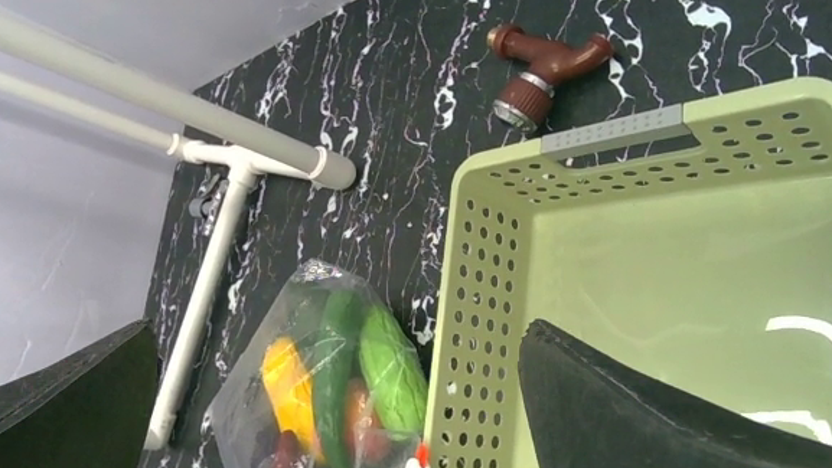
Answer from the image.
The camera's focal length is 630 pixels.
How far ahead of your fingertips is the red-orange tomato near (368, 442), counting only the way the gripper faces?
~9.9 centimeters
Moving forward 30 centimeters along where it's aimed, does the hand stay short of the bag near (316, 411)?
no
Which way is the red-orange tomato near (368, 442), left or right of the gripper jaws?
right
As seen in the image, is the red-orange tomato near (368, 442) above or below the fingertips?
below
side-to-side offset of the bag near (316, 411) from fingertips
left: 1.8 centimeters
